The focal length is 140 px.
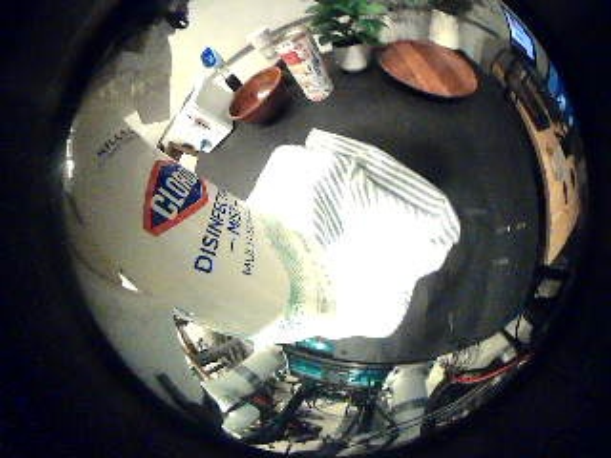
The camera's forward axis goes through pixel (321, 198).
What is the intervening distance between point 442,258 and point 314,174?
229mm

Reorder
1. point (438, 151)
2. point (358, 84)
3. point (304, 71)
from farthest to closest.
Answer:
1. point (358, 84)
2. point (304, 71)
3. point (438, 151)

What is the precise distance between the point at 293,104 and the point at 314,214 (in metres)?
0.326

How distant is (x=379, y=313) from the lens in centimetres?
16.5

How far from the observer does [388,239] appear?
0.183 metres

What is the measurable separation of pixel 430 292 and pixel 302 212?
0.269 m

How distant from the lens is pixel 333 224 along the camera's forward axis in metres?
0.226

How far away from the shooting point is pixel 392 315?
0.158 meters

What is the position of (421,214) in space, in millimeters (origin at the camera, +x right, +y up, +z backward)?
(132, -29, -172)

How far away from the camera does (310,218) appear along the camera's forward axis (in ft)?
0.758

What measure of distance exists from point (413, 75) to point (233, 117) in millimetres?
441

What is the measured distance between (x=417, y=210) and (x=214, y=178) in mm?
576

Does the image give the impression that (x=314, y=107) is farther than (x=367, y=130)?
Yes

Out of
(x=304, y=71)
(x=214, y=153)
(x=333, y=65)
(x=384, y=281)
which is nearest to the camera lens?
(x=384, y=281)

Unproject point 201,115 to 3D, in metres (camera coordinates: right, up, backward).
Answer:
(-0.380, 0.242, -0.319)

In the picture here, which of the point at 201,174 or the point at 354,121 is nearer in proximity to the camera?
the point at 354,121

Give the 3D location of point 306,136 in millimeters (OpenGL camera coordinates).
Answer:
(-41, 133, -322)

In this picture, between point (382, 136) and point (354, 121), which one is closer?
point (382, 136)

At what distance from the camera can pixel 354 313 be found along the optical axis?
0.614 ft

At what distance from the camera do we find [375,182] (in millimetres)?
217

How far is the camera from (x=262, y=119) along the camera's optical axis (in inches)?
12.94

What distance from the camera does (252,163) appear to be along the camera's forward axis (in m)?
0.367

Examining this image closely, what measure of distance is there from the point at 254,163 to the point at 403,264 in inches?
15.72
